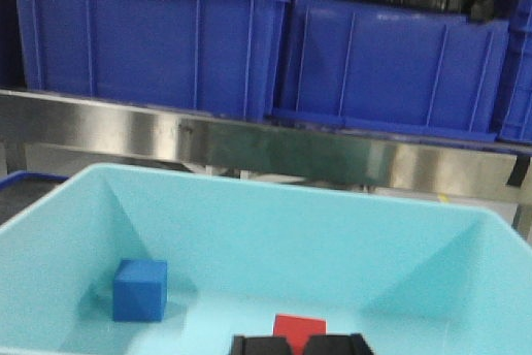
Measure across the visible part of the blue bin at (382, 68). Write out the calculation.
Actual span ≈ 32.5 cm
Opposite edges: (286, 57), (497, 83)
Apparent span = √((497 - 286)² + (83 - 57)²) = 213 px
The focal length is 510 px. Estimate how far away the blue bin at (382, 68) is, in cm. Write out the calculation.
Depth = focal length × actual span / apparent span = 510 × 32.5 / 213 = 77.8 cm
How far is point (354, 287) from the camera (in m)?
0.42
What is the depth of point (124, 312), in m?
0.37
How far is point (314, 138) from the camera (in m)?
0.61
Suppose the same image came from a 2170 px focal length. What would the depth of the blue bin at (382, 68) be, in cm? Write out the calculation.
Depth = focal length × actual span / apparent span = 2170 × 32.5 / 213 = 331.1 cm
